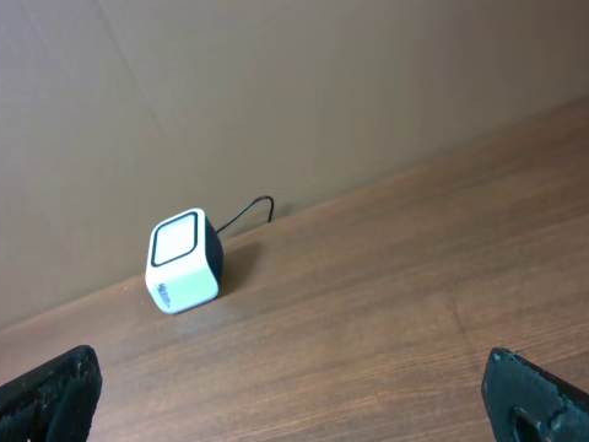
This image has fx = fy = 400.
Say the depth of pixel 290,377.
0.345 meters, roughly.
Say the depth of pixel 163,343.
0.476 meters, roughly.
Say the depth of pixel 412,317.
0.346 meters, roughly.
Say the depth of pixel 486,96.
0.583 meters, roughly.
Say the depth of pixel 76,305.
0.706 meters, roughly.
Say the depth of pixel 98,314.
0.628 meters, roughly.
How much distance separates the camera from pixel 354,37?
Close to 0.548 meters.
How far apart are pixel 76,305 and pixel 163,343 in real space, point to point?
Roughly 0.327 meters in a straight line.
